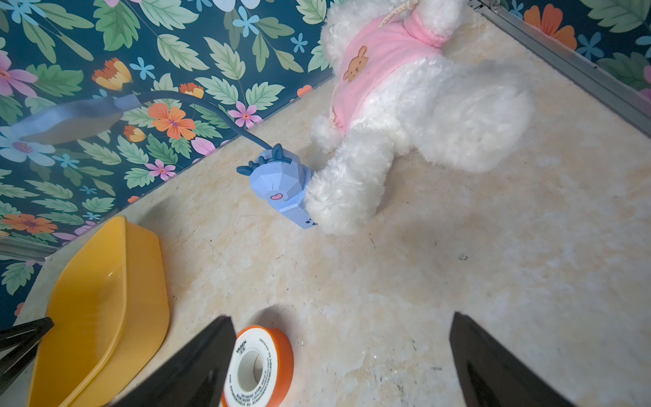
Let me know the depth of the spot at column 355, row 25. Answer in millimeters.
Close to 261 mm.
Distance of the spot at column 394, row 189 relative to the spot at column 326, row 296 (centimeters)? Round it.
I'd say 13 cm.
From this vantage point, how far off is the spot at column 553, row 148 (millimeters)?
Around 213 mm.
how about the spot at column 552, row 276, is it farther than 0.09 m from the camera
yes
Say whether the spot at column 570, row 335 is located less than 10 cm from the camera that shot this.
no
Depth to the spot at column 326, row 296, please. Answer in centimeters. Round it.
Depth: 24 cm.
